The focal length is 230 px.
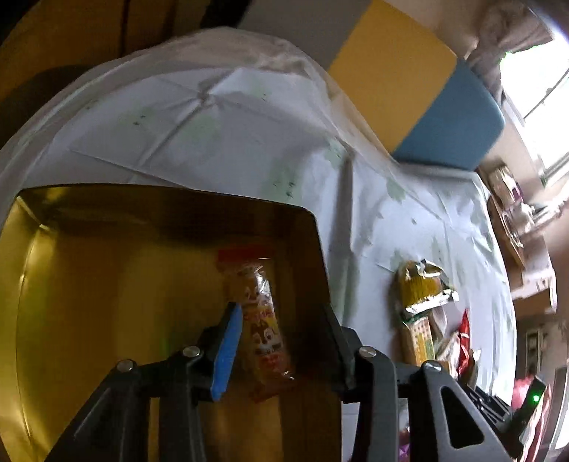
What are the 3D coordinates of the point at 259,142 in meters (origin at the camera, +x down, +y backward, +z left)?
(-0.108, -0.263, 0.030)

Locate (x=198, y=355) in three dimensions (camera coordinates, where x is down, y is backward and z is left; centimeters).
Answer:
(4.4, -7.0, 3.1)

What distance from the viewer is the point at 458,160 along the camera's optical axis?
722 millimetres

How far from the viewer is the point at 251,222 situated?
17.4 centimetres

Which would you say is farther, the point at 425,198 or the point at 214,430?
the point at 425,198

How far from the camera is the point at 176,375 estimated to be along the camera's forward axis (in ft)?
0.190

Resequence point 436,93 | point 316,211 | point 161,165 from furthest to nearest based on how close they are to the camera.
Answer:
point 436,93, point 316,211, point 161,165

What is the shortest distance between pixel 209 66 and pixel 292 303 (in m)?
0.412

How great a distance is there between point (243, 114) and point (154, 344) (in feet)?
0.940

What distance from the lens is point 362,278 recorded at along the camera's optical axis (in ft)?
0.735

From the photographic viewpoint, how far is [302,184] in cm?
25.4

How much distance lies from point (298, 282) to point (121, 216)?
0.153 meters

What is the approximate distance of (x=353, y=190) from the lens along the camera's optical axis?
11.15 inches

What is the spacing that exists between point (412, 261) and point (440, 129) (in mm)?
741

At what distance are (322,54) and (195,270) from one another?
793 mm

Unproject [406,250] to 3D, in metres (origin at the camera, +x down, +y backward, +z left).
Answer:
(0.024, -0.280, -0.166)

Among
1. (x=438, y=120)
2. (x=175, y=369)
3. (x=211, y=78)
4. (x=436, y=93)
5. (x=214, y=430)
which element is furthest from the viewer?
(x=438, y=120)

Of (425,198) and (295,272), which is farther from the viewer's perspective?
(425,198)

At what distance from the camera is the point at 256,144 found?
10.24 inches

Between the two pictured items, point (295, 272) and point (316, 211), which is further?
point (316, 211)

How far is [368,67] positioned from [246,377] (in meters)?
0.865

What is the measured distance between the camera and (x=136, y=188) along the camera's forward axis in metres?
0.133

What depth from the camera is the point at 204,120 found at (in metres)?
0.252
